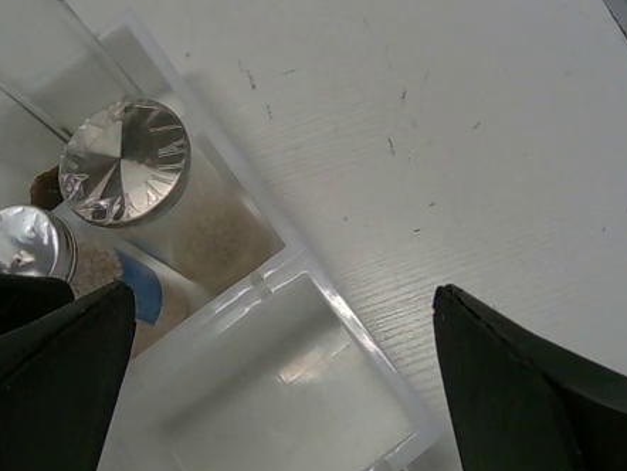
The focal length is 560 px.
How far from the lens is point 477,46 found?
428 millimetres

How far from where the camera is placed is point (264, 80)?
458 mm

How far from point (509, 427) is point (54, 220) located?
24.6 centimetres

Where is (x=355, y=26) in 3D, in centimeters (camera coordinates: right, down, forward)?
(3.4, -17.3, 45.8)

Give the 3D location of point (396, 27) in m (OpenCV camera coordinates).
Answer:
(0.067, -0.168, 0.450)

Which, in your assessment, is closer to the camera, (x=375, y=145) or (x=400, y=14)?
(x=375, y=145)

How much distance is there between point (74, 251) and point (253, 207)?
12.5 centimetres

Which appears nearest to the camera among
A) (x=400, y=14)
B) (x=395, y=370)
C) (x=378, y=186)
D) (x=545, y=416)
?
(x=545, y=416)

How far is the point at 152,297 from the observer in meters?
0.349

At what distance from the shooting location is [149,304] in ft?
1.139

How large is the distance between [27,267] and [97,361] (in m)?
0.172

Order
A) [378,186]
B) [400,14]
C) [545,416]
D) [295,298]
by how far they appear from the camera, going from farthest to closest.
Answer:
[400,14], [378,186], [295,298], [545,416]

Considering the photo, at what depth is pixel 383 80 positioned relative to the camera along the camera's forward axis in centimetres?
43.5

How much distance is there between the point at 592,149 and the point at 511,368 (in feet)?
1.110

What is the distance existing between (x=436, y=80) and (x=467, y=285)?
0.533 feet

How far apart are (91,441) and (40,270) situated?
17.0cm

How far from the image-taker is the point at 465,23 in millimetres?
437

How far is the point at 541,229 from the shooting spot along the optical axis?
0.372 meters

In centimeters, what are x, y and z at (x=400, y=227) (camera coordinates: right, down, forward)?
(6.1, -0.6, 39.2)

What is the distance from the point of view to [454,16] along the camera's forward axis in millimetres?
442

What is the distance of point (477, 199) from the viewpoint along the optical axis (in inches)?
15.28

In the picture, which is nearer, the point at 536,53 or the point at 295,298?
the point at 295,298

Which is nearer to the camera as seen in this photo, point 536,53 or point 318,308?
point 318,308
